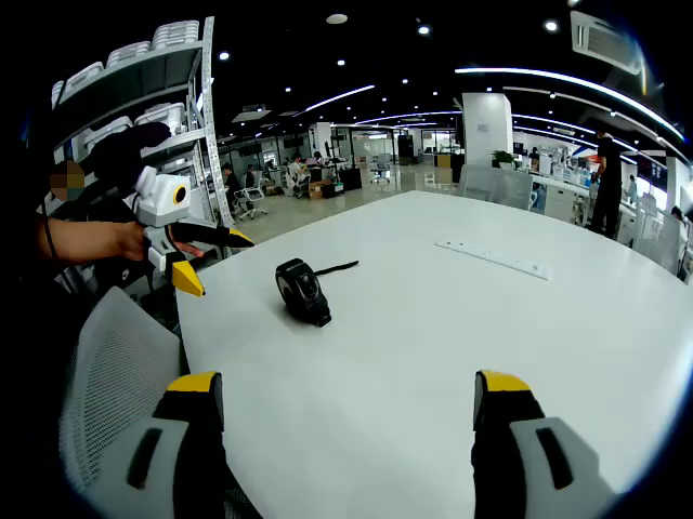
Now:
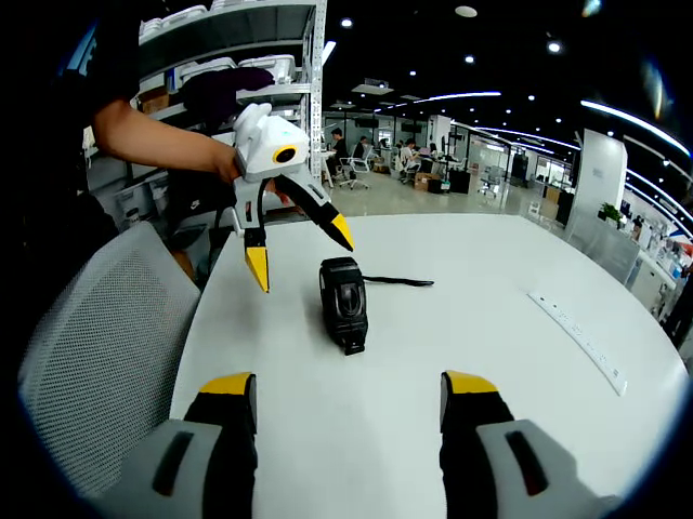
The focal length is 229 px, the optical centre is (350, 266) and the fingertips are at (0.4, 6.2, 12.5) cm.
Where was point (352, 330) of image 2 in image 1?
[317, 306]
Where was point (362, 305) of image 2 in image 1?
[317, 286]
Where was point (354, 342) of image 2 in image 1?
[323, 314]
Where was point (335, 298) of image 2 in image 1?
[298, 287]
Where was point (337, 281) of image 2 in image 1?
[295, 275]
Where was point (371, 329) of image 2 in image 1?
[328, 305]
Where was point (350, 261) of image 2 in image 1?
[297, 260]
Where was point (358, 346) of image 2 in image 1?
[327, 316]
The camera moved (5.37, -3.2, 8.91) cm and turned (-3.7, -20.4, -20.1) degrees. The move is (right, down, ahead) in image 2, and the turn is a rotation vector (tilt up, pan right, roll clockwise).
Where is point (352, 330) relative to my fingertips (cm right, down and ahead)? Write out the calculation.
Same point in image 1: (317, 306)
Lens distortion: small
With the camera's turn undone = (317, 306) rotated by (3.7, 20.4, 20.1) degrees = (389, 292)
Parallax in y = 292 - 330 = -38 px
Pixels from centre = 292 - 266 = 26 px
Depth = (focal length * move down - pixels from centre * move ahead) / parallax = (229 * (-3.2) - 26 * 8.91) / (-38) = (-732.8 - 231.66) / (-38) = -964.46 / (-38) = 25.4 cm
Right of the camera: about 0.2 cm
Down from the camera: about 7.3 cm
From the fingertips = (right, down, depth) - fingertips = (0.2, 7.3, 25.4) - (0.4, 6.2, 12.5) = (-0.2, 1.1, 12.9) cm
Between the fingers? no
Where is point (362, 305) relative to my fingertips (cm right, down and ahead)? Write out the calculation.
Same point in image 1: (317, 286)
Lens distortion: small
With the camera's turn undone = (317, 286) rotated by (3.7, 20.4, 20.1) degrees = (395, 273)
Parallax in x = 395 - 362 = 33 px
Pixels from centre = 395 - 350 = 45 px
Depth = (focal length * move right - pixels from centre * move ahead) / parallax = (229 * 5.37 - 45 * 8.91) / 33 = (1229.73 - 400.95) / 33 = 828.78 / 33 = 25.1 cm
Right of the camera = (x - centre x) * depth / focal length = (362 - 350) * 25.1 / 229 = 1.3 cm
Down from the camera = (y - centre y) * depth / focal length = (305 - 266) * 25.1 / 229 = 4.3 cm
From the fingertips = (right, down, depth) - fingertips = (1.3, 4.3, 25.1) - (0.4, 6.2, 12.5) = (0.9, -1.9, 12.6) cm
Between the fingers? no
